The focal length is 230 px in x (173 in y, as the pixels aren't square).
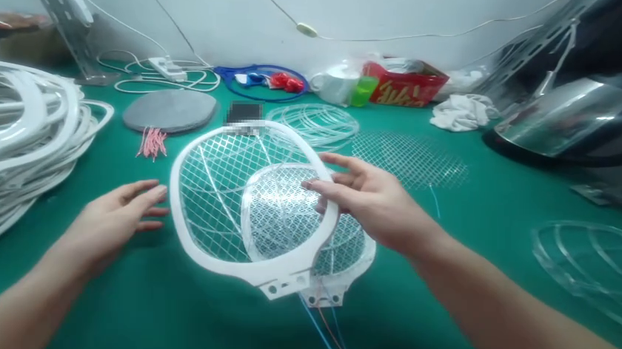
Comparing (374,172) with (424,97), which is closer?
(374,172)

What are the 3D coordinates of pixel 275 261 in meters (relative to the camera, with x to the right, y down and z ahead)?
(-0.033, 0.099, 0.226)

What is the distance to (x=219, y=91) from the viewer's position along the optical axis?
1.814 ft

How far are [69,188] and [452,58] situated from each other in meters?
0.946

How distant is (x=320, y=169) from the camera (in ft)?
0.847

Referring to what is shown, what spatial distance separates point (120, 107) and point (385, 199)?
1.772ft

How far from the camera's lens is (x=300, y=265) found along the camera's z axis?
0.223 meters

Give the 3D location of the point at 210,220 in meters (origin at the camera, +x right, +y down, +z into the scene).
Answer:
(-0.107, 0.064, 0.250)

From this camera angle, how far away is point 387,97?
67.3cm

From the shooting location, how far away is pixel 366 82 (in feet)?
1.966

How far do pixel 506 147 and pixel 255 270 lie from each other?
2.243 ft

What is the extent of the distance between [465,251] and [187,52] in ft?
2.693

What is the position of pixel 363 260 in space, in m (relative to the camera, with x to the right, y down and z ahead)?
(0.059, 0.134, 0.330)

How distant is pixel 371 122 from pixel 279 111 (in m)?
0.228

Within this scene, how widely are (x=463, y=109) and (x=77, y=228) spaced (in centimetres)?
84.0

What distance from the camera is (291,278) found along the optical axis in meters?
0.220

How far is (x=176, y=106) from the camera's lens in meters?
0.444

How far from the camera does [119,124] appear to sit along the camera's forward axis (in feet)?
1.250

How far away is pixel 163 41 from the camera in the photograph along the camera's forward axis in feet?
1.787
